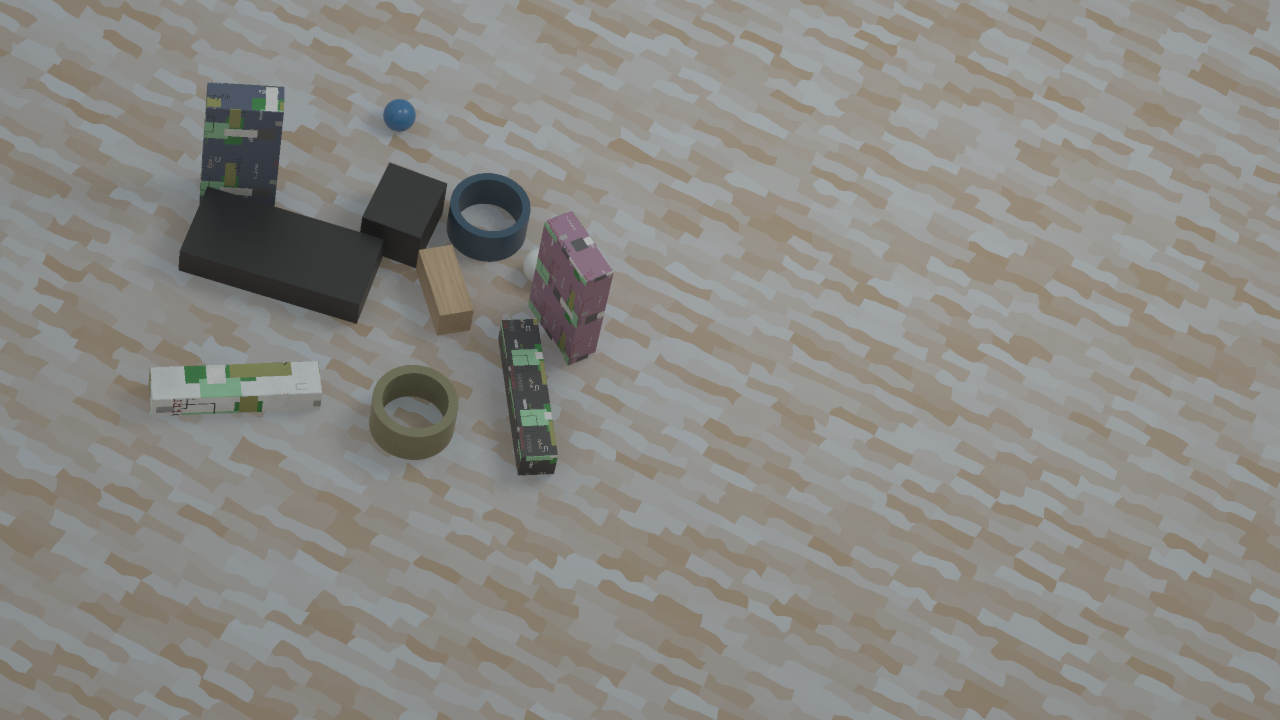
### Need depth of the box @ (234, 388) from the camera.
426 cm

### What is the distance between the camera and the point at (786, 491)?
433 cm

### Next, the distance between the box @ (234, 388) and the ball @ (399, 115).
45 cm

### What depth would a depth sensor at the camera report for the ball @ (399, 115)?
451 cm

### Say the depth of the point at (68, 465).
421 cm

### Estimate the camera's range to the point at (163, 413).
426 cm

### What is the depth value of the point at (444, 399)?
430 cm

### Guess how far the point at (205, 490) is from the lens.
422 cm

